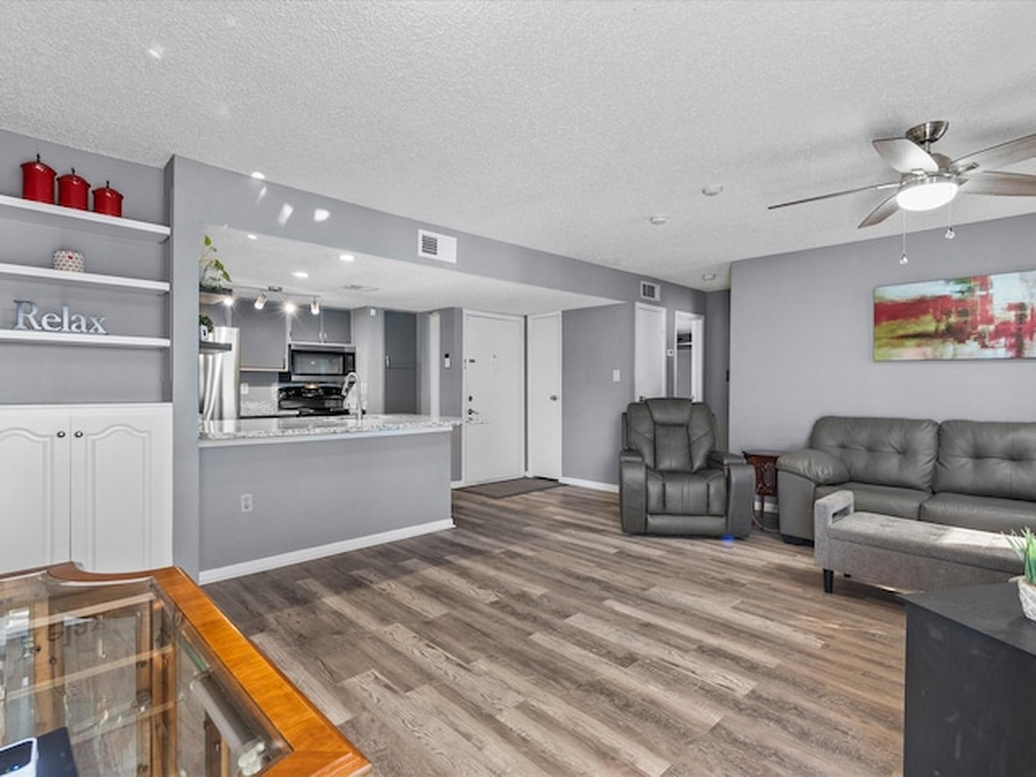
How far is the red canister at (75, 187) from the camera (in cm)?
266.6
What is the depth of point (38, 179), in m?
2.555
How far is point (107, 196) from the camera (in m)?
2.754
